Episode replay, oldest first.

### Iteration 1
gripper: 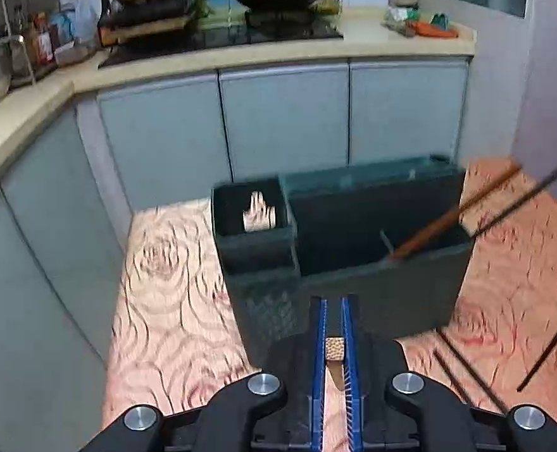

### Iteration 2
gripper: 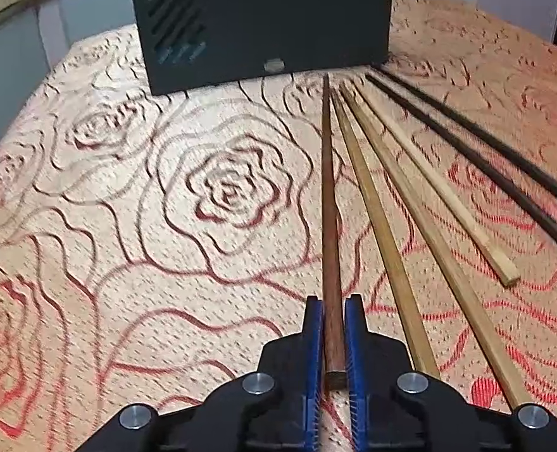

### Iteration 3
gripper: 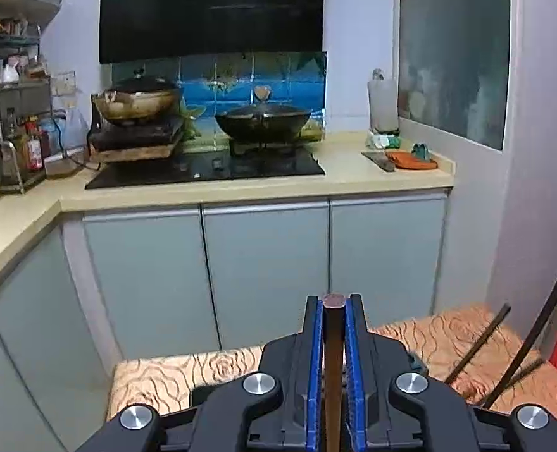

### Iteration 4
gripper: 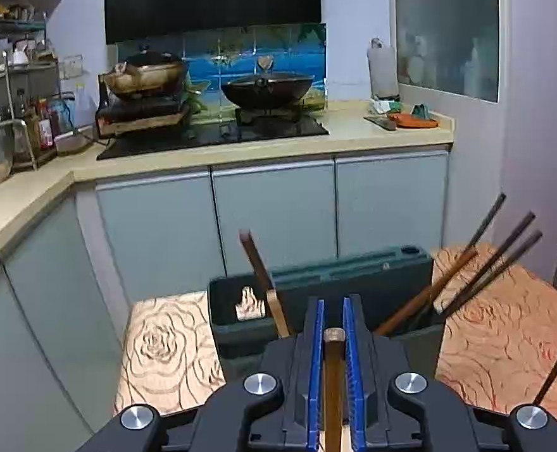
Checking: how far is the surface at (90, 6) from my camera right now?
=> 131.5 centimetres
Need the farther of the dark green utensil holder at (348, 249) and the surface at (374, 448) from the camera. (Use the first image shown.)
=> The dark green utensil holder at (348, 249)
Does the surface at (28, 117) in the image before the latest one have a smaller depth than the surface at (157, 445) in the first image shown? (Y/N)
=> N
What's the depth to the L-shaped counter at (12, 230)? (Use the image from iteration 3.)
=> 80.3 centimetres
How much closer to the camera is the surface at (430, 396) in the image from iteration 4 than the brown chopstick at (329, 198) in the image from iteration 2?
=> 11.9 centimetres
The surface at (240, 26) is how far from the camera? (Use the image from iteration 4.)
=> 133.9 centimetres
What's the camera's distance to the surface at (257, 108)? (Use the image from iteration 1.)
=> 107.0 centimetres
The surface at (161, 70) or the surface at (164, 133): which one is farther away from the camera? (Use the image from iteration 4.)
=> The surface at (164, 133)
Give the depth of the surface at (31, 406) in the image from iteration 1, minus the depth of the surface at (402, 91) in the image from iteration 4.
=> -86.3 centimetres
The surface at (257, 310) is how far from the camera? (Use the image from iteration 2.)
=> 14.8 centimetres
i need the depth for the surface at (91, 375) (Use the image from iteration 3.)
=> 112.4 centimetres
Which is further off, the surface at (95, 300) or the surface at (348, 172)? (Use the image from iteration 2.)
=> The surface at (348, 172)
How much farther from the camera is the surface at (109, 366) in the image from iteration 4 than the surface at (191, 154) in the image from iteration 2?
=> 94.0 centimetres
